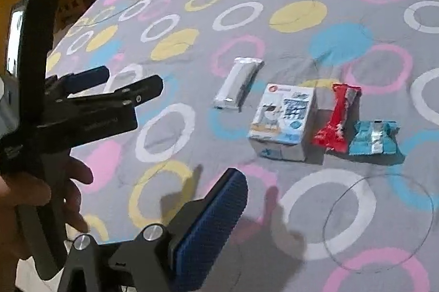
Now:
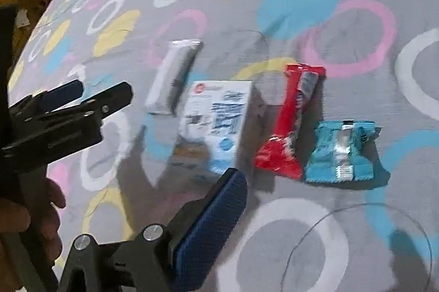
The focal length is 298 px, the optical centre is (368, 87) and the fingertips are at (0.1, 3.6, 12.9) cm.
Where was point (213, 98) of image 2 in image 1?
[284, 96]
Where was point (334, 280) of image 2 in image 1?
[364, 223]
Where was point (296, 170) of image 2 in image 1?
[343, 146]
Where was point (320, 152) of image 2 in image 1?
[361, 134]
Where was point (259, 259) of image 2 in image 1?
[308, 209]
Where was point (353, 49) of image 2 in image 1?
[382, 77]
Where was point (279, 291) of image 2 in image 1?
[321, 232]
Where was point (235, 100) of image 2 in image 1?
[301, 98]
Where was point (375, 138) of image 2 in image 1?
[395, 133]
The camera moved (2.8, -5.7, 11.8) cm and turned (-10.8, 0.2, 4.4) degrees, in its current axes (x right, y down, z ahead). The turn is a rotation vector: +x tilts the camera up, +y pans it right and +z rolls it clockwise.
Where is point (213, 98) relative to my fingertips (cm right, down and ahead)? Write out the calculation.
In image 1: (284, 96)
Lens distortion: too large to triangulate
Depth ≈ 22.8 cm
Right of the camera ≈ -13.2 cm
Down from the camera ≈ 0.9 cm
From the fingertips = (right, down, depth) − fingertips = (-13.2, 0.9, 22.8) − (0.1, 3.6, 12.9) = (-13.3, -2.7, 9.9) cm
Would the fingertips close on that exact spot? no
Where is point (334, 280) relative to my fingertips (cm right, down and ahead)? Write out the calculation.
In image 1: (364, 223)
Lens distortion: too large to triangulate
Depth ≈ 18.2 cm
Right of the camera ≈ -2.5 cm
Down from the camera ≈ 13.9 cm
From the fingertips = (right, down, depth) − fingertips = (-2.5, 13.9, 18.2) − (0.1, 3.6, 12.9) = (-2.6, 10.3, 5.3) cm
Would the fingertips close on that exact spot? no
